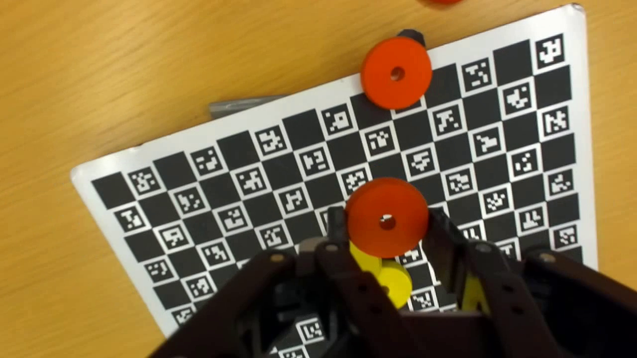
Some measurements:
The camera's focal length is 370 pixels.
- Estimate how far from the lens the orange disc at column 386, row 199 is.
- roughly 16.0 centimetres
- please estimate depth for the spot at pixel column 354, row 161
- roughly 21.7 centimetres
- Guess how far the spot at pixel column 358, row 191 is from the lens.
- roughly 16.4 centimetres
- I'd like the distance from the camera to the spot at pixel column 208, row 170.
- roughly 21.6 centimetres
